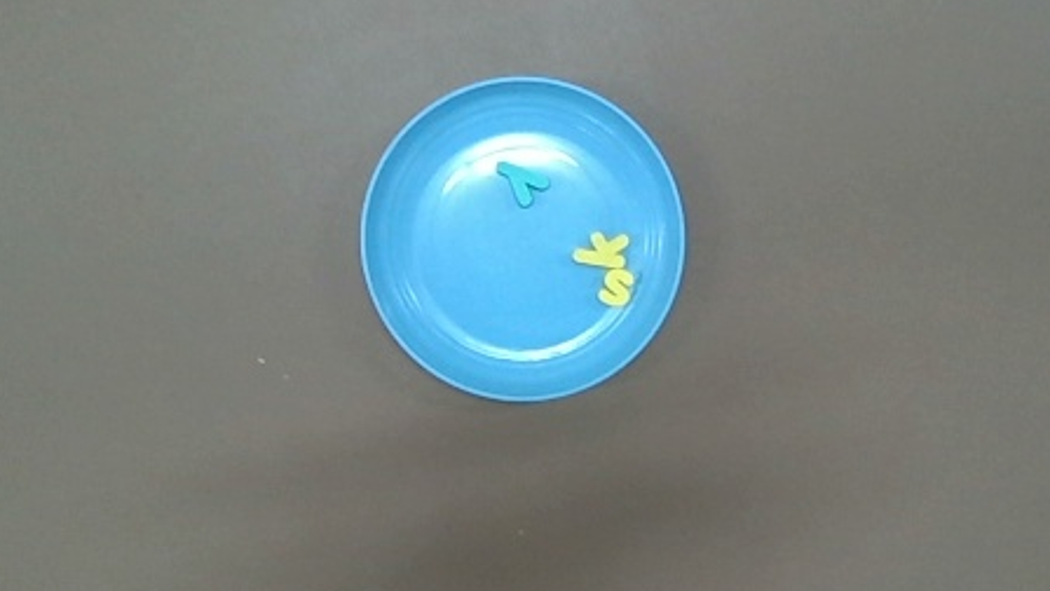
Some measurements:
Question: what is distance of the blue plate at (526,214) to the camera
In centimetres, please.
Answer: 57.1 centimetres

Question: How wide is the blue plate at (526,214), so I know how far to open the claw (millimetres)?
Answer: 197 millimetres

